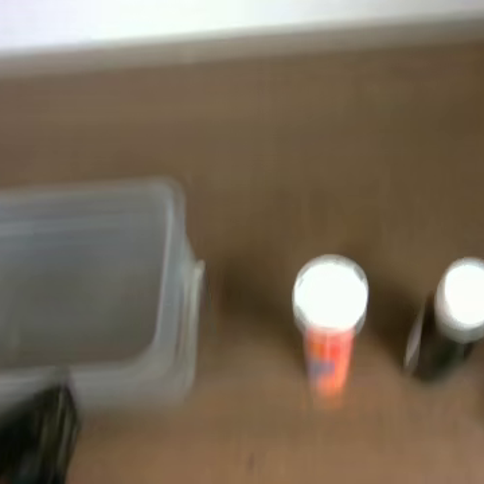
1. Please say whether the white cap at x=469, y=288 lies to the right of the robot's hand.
yes
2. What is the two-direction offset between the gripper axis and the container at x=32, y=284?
22.1 cm to the left, 11.8 cm down
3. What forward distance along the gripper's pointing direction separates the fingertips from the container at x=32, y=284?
~25.0 cm
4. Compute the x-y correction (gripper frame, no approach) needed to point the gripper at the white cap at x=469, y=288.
9.4 cm to the right, 4.5 cm down
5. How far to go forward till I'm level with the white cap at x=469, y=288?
~12.4 cm
